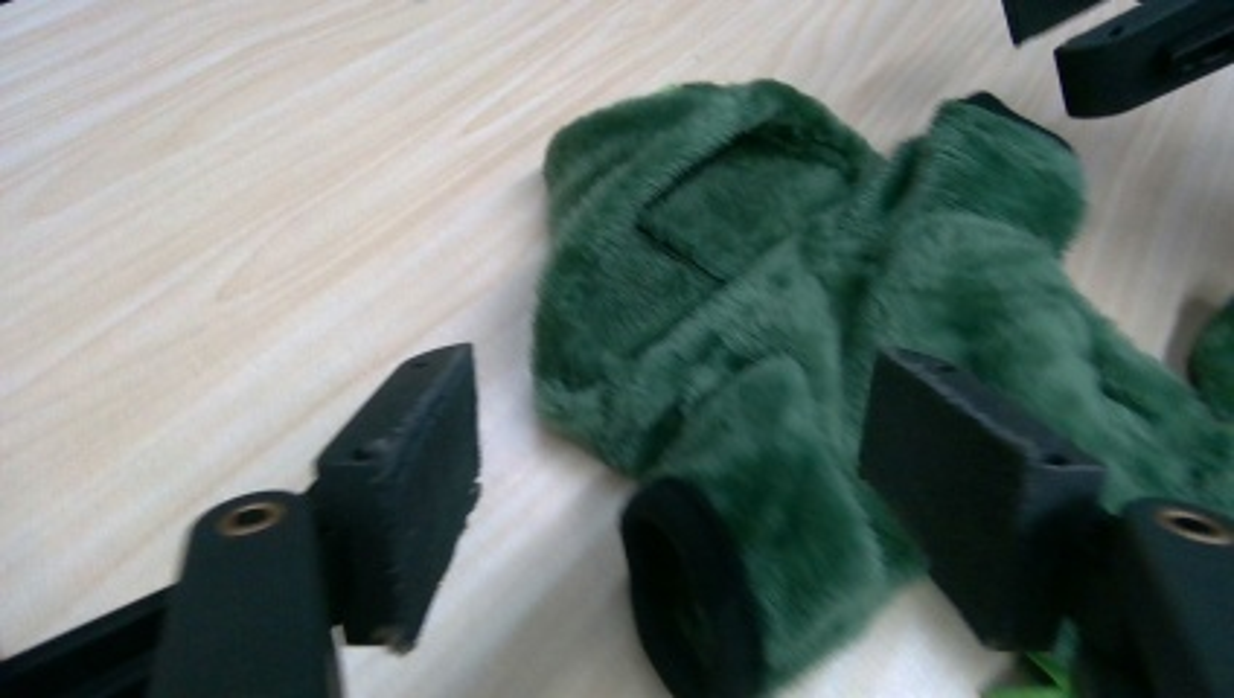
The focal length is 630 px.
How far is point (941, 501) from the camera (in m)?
0.081
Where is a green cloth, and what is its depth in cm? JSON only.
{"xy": [769, 254], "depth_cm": 18.2}
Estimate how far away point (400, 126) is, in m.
0.232
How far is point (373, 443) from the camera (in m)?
0.070
